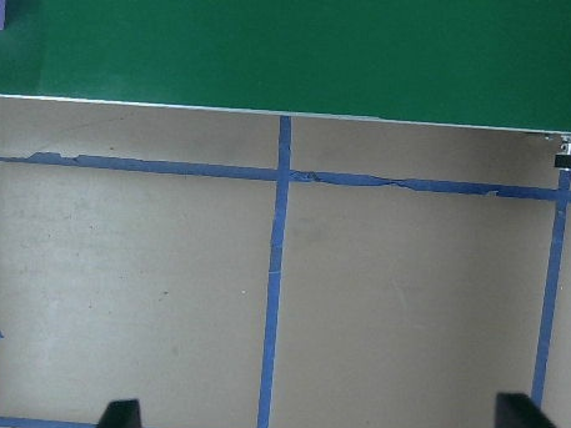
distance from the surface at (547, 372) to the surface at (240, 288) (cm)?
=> 28.5 centimeters.
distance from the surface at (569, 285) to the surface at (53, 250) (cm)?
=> 45.6 centimeters.
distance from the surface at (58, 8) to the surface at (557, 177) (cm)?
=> 42.4 centimeters.
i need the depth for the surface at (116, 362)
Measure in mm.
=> 523 millimeters.
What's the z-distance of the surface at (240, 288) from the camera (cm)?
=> 51.3 centimeters.
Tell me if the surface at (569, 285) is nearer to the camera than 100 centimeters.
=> Yes.
